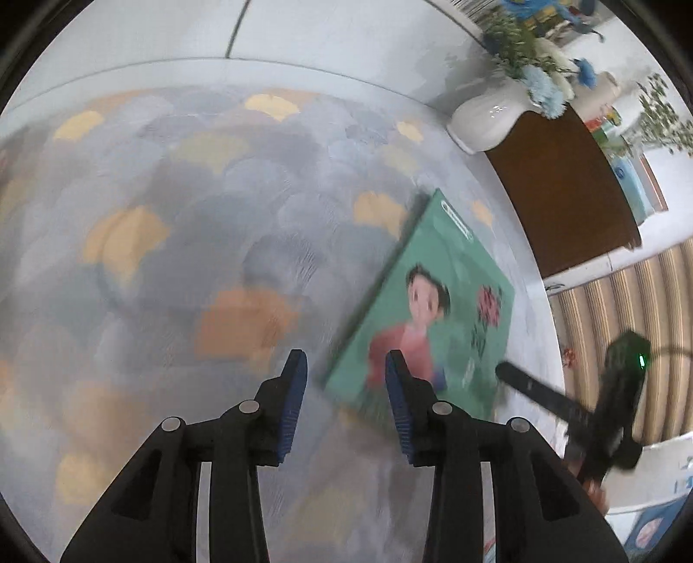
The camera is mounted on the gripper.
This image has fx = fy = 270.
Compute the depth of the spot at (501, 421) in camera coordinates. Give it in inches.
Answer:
around 8.7 inches
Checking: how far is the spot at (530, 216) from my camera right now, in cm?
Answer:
around 41.1 centimeters
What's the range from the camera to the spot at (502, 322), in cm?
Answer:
around 26.1 centimeters
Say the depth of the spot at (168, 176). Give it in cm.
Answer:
around 13.6 centimeters
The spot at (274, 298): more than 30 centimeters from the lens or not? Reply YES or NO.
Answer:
NO
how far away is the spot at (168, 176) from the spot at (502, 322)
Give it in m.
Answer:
around 0.339 meters
